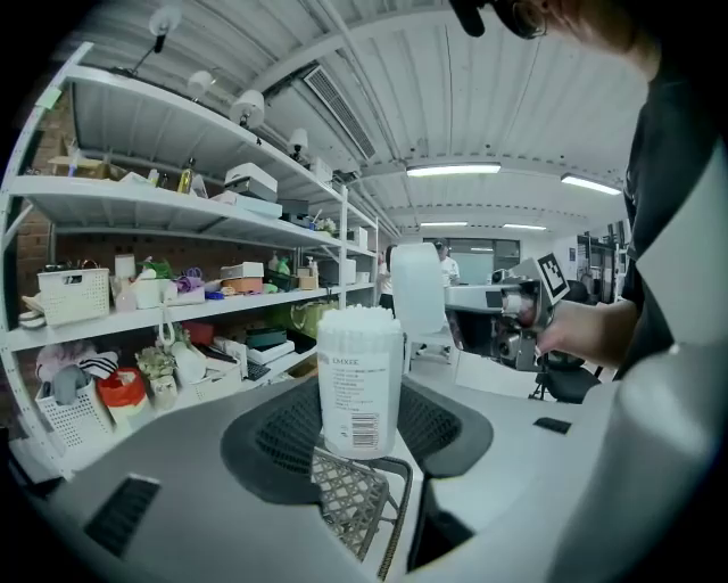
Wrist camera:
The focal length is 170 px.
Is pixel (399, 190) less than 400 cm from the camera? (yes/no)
yes
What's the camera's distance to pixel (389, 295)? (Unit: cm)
Approximately 231.6 cm.
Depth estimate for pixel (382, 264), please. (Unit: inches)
Looks like 101.3 in.
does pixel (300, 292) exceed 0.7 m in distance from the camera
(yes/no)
yes
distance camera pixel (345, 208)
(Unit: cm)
Looks like 147.6 cm.
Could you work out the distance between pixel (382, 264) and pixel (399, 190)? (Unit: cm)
~173.0 cm
